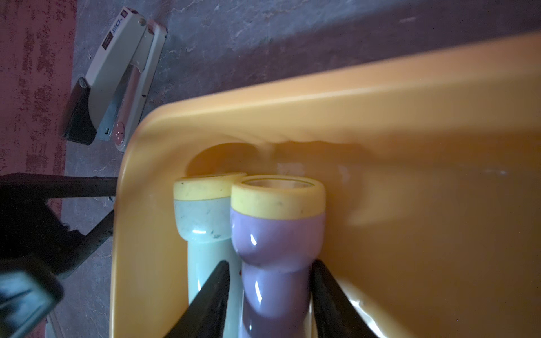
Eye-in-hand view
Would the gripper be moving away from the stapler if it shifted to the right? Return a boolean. True
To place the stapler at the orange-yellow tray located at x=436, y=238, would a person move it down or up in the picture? Down
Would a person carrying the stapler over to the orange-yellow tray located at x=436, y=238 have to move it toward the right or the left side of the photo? Right
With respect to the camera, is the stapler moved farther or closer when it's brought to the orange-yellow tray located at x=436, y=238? Closer
